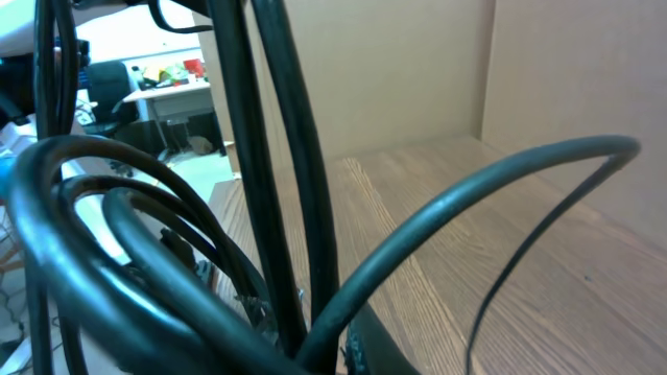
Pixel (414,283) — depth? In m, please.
roughly 0.548 m
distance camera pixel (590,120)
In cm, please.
roughly 64.2 cm
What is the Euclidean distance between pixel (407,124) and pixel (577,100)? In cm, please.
roughly 45.9 cm
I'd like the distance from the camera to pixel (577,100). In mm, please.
roughly 662 mm
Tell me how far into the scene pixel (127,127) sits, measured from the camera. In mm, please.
roughly 3546 mm
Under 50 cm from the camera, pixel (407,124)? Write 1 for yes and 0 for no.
0
